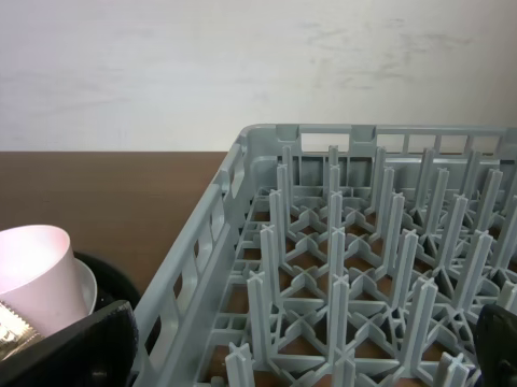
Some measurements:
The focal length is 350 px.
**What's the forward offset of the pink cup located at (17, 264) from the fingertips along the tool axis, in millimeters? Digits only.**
146

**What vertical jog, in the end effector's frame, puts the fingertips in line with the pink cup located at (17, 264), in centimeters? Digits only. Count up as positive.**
-9.0

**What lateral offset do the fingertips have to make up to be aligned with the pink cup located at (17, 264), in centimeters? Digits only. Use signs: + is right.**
-21.9

